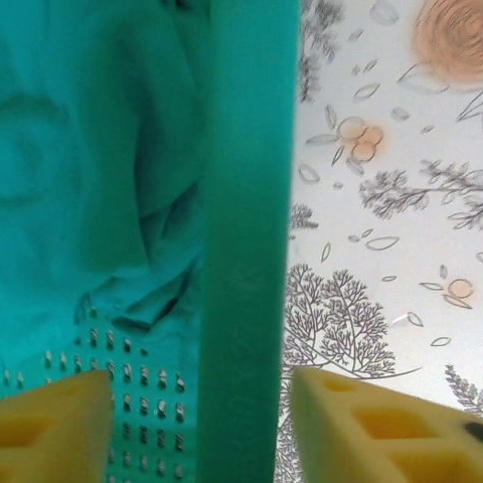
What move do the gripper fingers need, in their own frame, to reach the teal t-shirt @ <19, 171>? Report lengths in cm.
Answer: 8.1 cm to the left, then 2.4 cm up, then 10.3 cm forward
